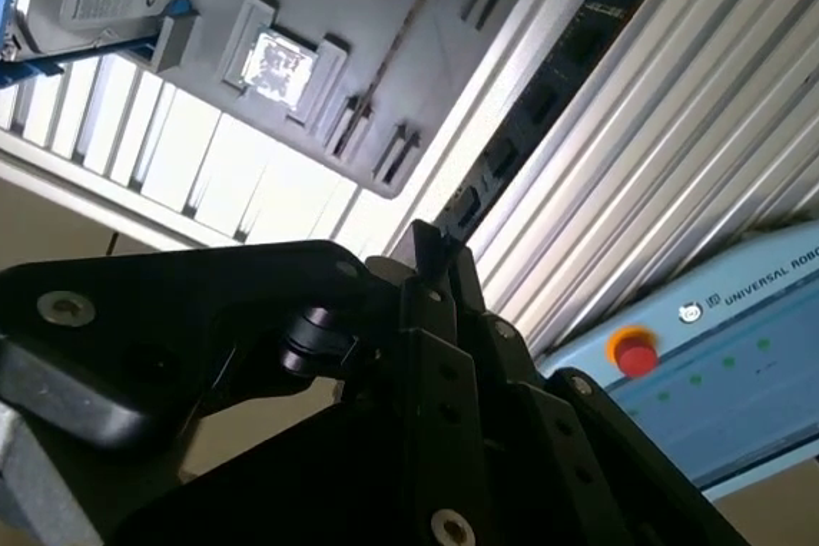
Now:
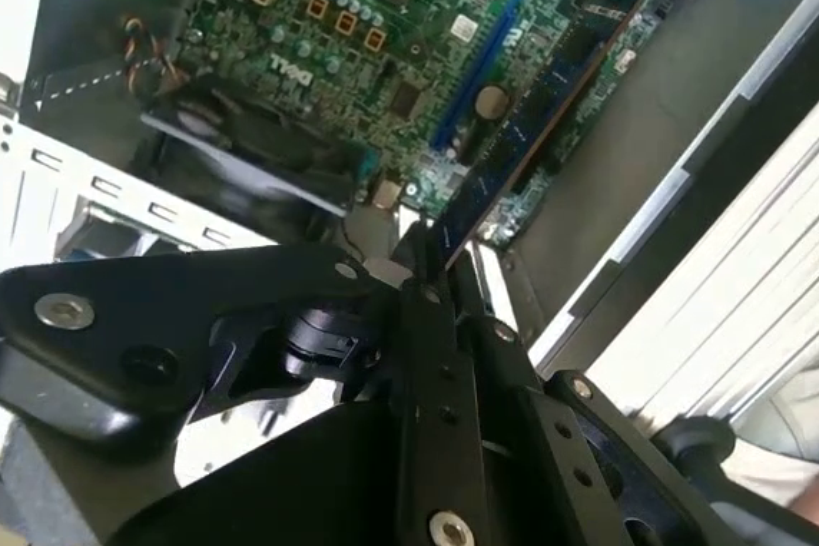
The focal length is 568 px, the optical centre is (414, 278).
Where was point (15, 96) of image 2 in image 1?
out of view
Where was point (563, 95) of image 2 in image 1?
moved
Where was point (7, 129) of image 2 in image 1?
out of view
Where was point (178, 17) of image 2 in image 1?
out of view
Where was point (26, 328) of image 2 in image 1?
on the gripper
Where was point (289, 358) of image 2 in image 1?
on the gripper
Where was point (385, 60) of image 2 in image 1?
out of view
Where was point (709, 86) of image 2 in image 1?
out of view
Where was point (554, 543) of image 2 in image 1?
on the gripper
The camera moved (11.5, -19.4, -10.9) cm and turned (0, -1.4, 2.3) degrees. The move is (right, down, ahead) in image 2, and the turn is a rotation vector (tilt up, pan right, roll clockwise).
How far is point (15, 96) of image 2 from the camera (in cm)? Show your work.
In image 1: out of view, so can't triangulate
Estimated depth ≈ 21.2 cm
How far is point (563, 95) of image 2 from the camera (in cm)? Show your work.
In image 1: it moved, so can't triangulate
Estimated depth ≈ 13.0 cm
